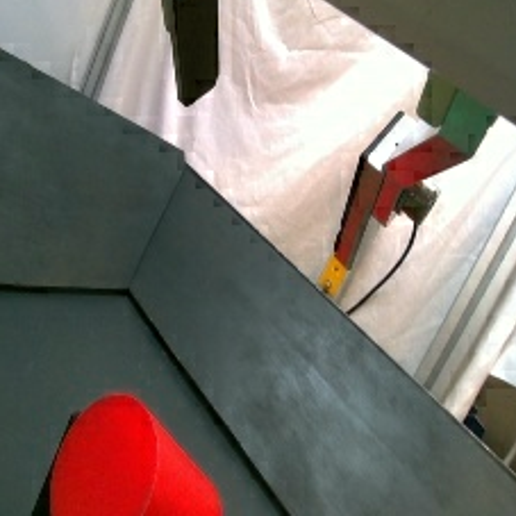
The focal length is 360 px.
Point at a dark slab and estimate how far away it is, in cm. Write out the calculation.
Position in the image: (328, 419)
Edge pixels: (253, 460), (367, 339)
Apparent size = sqrt((367 - 253)^2 + (460 - 339)^2) = 166 px
True size ≈ 19.3 cm
Depth = focal length * true size / apparent size = 360 * 19.3 / 166 = 41.9 cm
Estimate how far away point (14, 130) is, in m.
0.407
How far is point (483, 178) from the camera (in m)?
0.523
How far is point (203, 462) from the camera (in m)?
0.370
